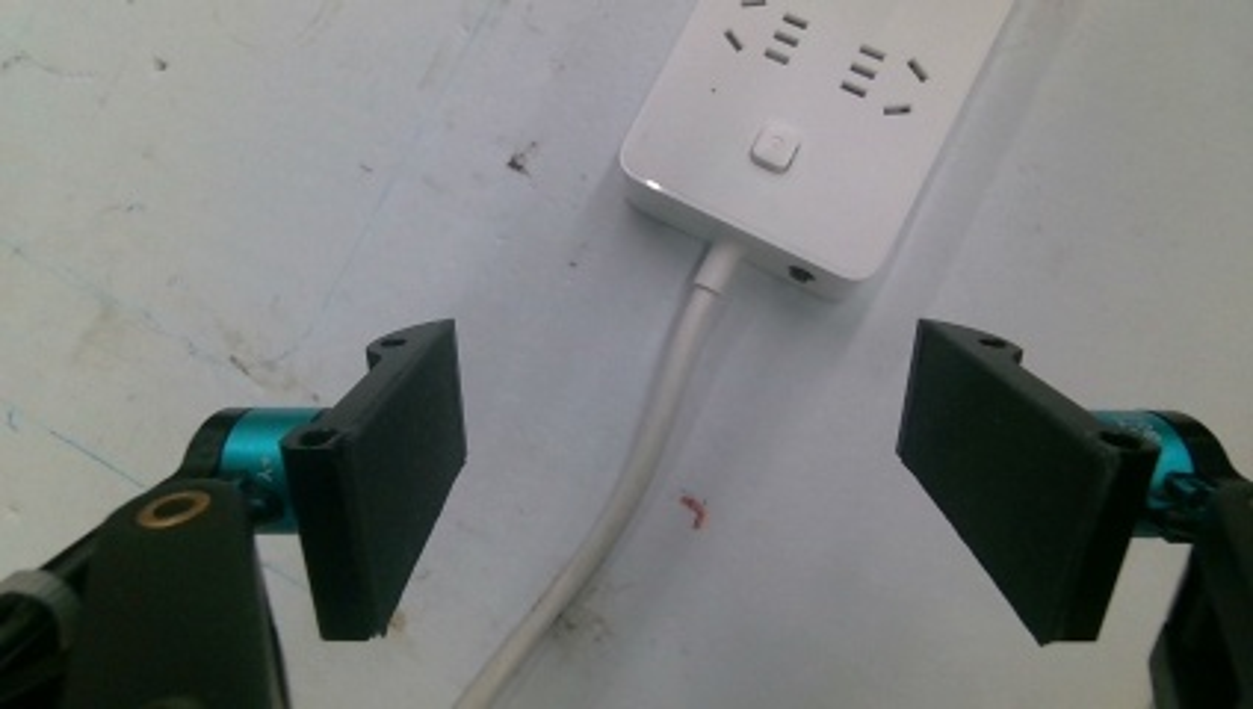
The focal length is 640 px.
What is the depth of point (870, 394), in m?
0.209
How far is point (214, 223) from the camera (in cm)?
24.4
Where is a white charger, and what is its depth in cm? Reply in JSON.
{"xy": [790, 131], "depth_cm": 19.0}
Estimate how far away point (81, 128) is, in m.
0.255
